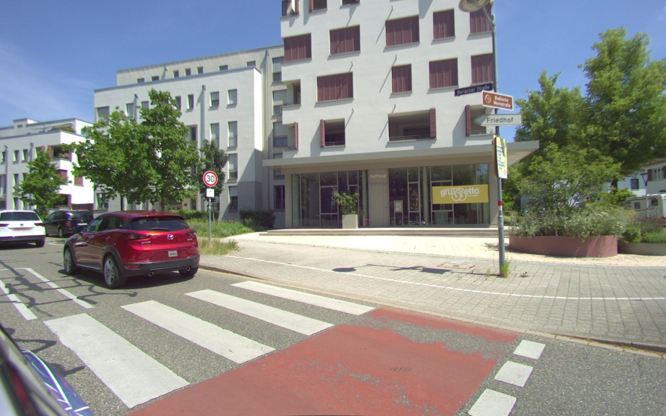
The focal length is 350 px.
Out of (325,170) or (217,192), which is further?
(217,192)

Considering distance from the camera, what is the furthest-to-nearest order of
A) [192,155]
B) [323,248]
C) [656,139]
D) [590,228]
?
[656,139]
[192,155]
[323,248]
[590,228]

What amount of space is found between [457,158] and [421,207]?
337 centimetres

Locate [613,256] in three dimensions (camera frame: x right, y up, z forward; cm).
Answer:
(829, -141, 1007)

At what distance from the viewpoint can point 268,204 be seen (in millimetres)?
31430

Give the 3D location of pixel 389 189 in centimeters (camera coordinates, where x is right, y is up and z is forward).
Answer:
(372, 102, 2090)

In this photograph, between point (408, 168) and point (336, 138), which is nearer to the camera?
point (408, 168)

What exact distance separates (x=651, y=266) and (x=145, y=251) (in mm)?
11513

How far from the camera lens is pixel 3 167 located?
143 ft

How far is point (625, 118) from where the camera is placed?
20.2m

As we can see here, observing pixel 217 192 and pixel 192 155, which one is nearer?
pixel 192 155

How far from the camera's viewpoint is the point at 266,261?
10.1 meters

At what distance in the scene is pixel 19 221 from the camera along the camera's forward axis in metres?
13.9

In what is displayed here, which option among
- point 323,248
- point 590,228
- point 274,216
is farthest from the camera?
point 274,216

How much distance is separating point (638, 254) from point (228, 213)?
27419 mm

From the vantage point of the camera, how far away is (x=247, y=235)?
20531mm

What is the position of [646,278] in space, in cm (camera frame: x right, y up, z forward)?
(639, -139, 695)

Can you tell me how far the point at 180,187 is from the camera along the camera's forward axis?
51.4 ft

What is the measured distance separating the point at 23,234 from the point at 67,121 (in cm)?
3948

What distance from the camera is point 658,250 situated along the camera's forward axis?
1032 cm

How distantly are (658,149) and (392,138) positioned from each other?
16.8m

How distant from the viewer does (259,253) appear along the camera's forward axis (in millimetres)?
11922

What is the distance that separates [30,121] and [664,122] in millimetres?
65557
